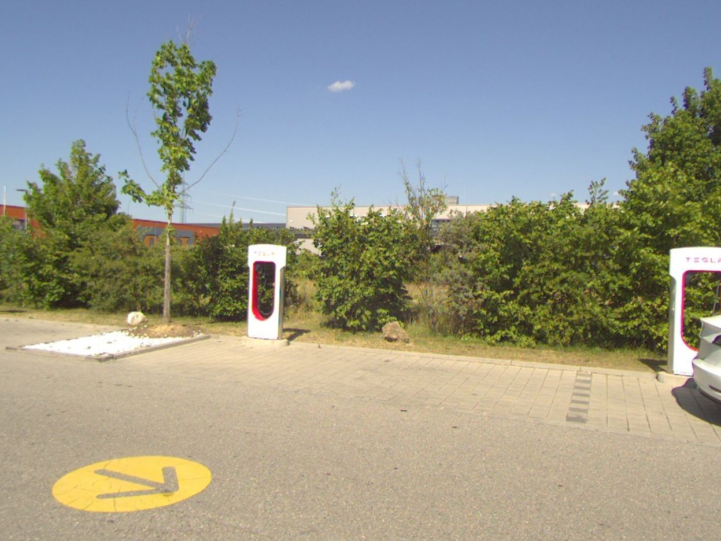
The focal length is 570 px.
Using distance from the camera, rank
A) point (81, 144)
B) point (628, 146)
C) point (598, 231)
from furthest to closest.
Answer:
1. point (81, 144)
2. point (628, 146)
3. point (598, 231)

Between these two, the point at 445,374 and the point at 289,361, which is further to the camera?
the point at 289,361

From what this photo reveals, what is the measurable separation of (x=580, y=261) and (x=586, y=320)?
106 cm

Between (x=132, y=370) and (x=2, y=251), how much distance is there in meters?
12.1

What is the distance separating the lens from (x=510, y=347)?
1029 centimetres

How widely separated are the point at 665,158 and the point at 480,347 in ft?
19.4

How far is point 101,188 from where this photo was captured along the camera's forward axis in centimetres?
2154

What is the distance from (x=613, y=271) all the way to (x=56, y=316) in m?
12.1

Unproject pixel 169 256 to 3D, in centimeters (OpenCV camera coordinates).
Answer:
(-485, -34, 1424)

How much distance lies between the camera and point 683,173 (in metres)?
12.1

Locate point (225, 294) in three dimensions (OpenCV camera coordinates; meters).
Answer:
(-3.24, 0.57, 13.50)

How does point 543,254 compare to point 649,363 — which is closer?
point 649,363

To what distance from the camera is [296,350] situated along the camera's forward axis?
965 cm

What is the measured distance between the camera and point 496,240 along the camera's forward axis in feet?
36.5

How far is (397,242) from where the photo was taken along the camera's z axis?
12208mm

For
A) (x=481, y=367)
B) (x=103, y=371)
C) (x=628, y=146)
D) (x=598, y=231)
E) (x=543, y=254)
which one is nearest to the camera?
(x=103, y=371)

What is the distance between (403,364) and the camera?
8809mm

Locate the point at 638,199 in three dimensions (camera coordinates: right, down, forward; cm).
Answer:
(482, -119, 1018)

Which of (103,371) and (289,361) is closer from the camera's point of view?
(103,371)

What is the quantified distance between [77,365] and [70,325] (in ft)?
15.1

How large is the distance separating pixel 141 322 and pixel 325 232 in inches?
177

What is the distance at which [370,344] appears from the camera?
32.7 ft

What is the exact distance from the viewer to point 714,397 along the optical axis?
5.91m
